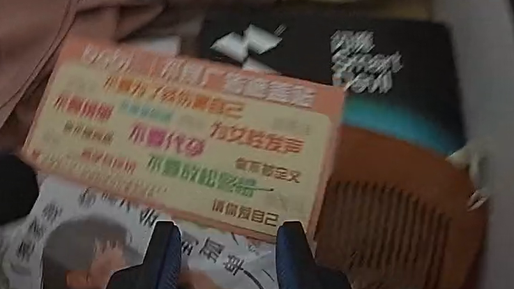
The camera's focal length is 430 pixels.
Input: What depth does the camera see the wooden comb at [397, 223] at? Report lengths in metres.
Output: ~0.12 m
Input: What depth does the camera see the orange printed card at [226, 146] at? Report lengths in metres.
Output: ~0.13 m
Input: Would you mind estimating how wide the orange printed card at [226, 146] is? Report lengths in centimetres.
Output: ~5 cm
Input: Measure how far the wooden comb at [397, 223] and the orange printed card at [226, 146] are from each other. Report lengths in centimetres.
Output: ~6 cm
